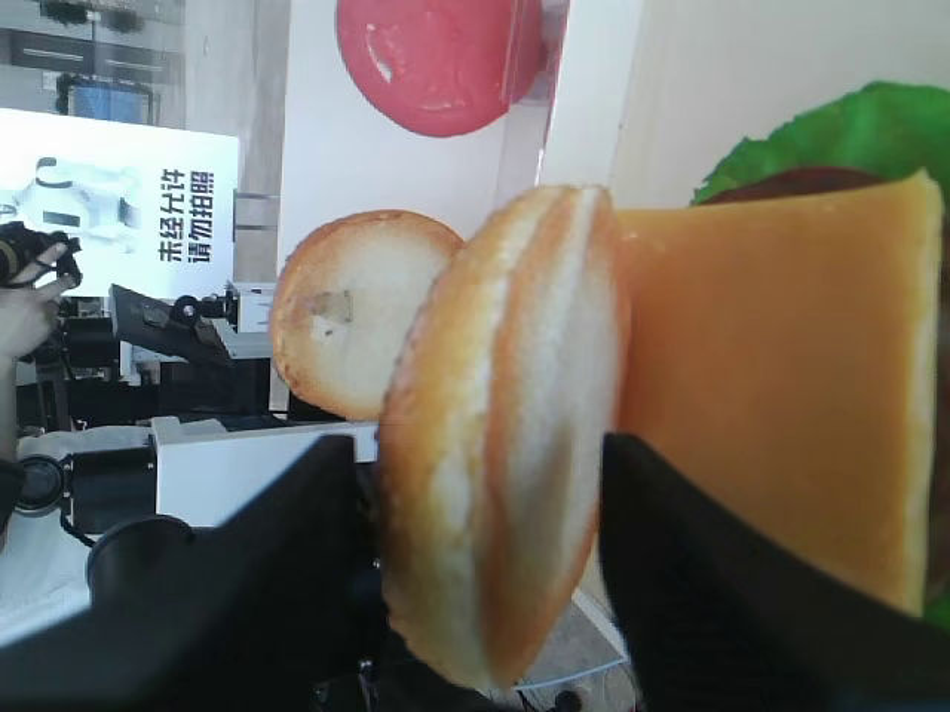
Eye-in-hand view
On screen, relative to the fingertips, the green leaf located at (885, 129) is higher.
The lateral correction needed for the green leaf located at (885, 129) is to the right.
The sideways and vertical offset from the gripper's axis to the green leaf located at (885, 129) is 8.5 centimeters to the right and 5.2 centimeters up.
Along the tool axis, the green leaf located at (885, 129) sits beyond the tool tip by 5.1 centimeters.
